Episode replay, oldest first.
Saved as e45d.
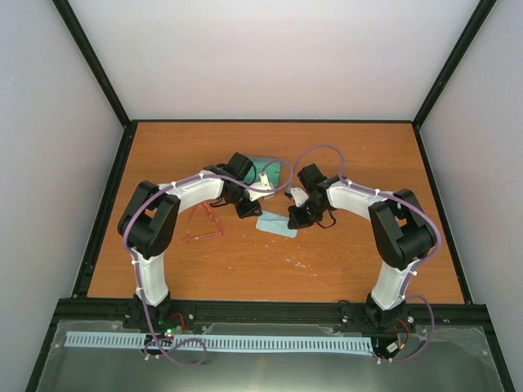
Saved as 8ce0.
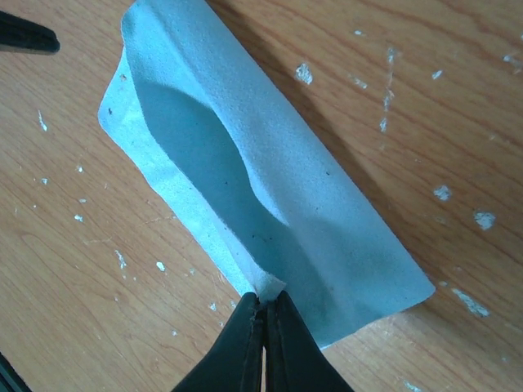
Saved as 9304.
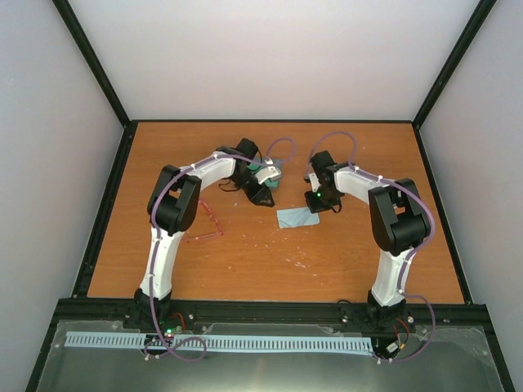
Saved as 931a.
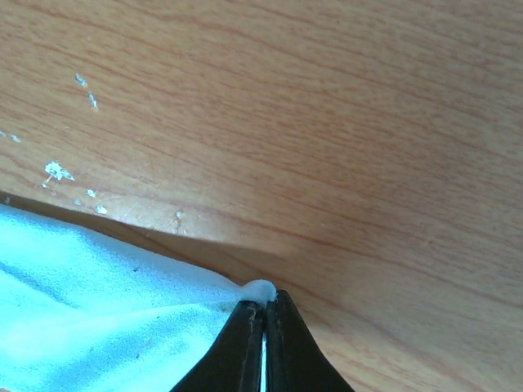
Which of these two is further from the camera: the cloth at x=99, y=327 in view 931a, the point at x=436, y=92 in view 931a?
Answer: The cloth at x=99, y=327 in view 931a
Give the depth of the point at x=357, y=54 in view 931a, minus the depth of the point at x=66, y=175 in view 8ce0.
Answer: -0.086 metres
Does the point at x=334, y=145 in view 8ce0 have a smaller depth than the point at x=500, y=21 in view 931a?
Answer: No
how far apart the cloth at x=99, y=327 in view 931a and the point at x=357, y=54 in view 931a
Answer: About 0.110 metres
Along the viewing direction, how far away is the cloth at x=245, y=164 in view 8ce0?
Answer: About 0.094 metres
